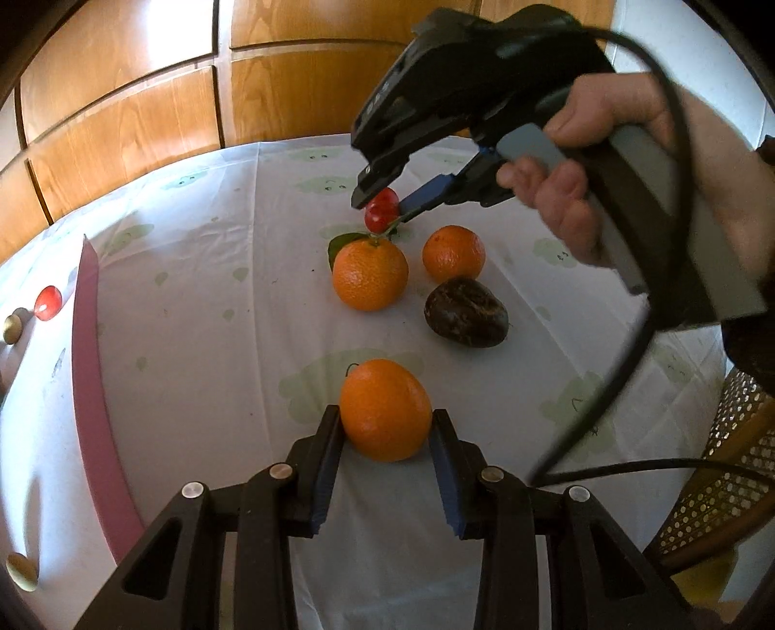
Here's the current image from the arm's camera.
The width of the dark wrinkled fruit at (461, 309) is 4.5cm.
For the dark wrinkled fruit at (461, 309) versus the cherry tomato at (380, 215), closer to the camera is the dark wrinkled fruit.
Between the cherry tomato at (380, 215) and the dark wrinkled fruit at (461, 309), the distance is 10.7cm.
